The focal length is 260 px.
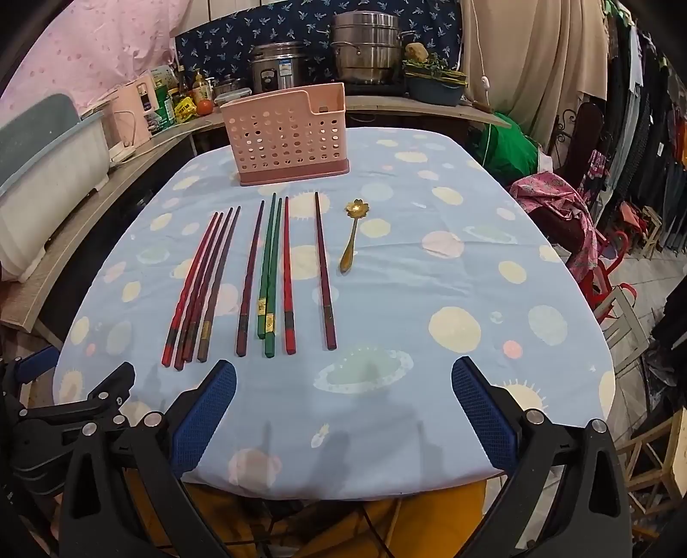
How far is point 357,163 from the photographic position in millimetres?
424

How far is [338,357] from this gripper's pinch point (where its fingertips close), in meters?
0.077

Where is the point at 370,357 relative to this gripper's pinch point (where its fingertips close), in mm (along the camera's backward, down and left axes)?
(-73, 17, -19)

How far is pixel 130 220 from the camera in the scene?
0.560m

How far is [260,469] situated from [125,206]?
31.17 inches

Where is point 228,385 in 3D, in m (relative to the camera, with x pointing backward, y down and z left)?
(-0.099, 0.041, 0.049)

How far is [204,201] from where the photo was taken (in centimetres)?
38.3

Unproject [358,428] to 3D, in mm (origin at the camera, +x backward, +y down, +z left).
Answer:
(-167, 97, -9)

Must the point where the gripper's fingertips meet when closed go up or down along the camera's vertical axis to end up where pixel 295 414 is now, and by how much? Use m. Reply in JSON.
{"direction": "down", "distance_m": 0.054}

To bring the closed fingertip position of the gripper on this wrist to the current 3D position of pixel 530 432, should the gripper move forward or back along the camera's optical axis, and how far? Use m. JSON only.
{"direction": "back", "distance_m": 0.072}

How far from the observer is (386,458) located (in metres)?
0.152

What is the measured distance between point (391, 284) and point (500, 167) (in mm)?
998

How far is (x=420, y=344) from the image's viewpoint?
0.207 m

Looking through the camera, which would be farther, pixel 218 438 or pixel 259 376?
pixel 259 376

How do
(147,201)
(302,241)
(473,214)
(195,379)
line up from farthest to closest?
(147,201) → (473,214) → (302,241) → (195,379)

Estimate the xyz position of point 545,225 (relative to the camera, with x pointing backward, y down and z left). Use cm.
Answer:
(-83.6, -25.8, -81.7)

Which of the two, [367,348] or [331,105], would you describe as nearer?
[367,348]

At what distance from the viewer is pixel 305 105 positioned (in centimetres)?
30.5

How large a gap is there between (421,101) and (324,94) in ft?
2.115

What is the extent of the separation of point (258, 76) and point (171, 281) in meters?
1.003

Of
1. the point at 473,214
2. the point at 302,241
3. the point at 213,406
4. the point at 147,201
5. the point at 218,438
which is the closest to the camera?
the point at 213,406

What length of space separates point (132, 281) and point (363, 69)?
3.234 feet

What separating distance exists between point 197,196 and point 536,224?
116.1 cm

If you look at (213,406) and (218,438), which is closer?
(213,406)

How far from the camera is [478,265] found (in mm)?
258

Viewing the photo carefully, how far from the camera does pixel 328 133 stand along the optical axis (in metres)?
0.346

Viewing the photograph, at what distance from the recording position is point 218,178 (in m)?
0.440
